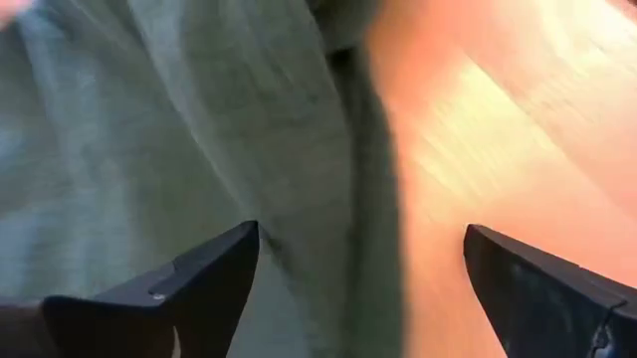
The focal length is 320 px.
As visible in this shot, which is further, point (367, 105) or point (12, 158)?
point (12, 158)

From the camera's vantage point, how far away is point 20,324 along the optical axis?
0.037m

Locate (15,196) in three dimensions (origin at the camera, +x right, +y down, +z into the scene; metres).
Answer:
(-0.165, 0.008, 0.172)

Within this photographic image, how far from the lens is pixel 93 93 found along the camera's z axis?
0.160 meters

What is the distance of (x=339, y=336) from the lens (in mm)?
114

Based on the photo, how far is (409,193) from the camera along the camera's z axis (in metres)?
0.116

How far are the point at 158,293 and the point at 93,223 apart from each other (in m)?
0.121

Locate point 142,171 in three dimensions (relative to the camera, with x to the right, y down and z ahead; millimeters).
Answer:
(-81, -5, 146)

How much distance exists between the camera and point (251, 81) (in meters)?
0.113

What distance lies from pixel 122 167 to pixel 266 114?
0.268ft

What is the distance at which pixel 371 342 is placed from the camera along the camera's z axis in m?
0.112

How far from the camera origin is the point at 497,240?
88mm

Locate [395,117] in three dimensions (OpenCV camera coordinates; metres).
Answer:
(0.028, -0.024, 0.122)

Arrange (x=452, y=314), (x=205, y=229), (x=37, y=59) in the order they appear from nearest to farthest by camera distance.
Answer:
(x=452, y=314) → (x=205, y=229) → (x=37, y=59)

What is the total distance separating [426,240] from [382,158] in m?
0.033

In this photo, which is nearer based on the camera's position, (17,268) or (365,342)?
(365,342)

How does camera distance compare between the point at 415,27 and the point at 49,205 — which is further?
the point at 49,205

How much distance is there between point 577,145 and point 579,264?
0.037m

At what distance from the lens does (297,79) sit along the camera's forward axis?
0.113 m

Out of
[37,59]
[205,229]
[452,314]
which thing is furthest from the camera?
[37,59]

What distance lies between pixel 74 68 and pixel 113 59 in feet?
0.086

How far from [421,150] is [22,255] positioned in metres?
0.203

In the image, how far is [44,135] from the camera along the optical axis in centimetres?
17.0
